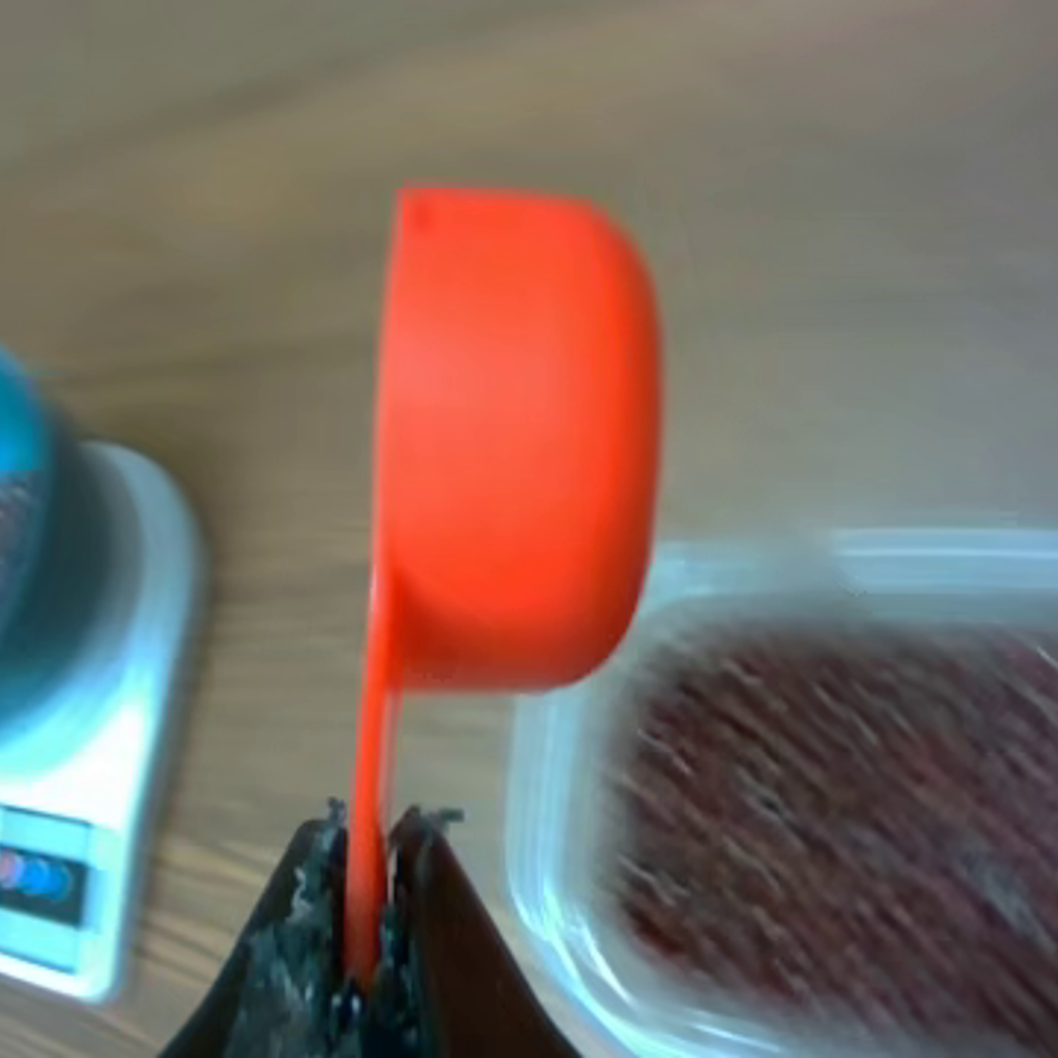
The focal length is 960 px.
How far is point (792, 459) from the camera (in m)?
0.30
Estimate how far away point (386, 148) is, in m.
0.44
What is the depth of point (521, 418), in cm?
9.3
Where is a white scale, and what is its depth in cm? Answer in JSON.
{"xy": [1, 850], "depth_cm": 38.3}
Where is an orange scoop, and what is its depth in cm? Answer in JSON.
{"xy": [515, 371], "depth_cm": 9.4}
